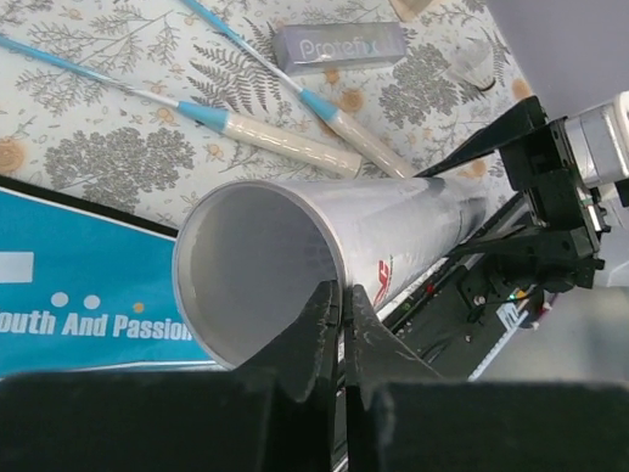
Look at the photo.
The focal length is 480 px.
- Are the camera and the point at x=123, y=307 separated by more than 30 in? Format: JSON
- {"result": false}
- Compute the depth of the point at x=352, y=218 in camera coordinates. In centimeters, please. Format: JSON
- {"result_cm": 16.0}
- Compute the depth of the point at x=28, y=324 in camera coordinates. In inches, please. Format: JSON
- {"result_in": 15.6}
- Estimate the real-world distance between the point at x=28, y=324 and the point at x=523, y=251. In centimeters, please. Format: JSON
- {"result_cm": 39.3}
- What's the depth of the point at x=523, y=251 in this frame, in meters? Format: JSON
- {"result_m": 0.342}
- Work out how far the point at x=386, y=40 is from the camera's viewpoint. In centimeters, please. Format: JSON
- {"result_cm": 57.5}
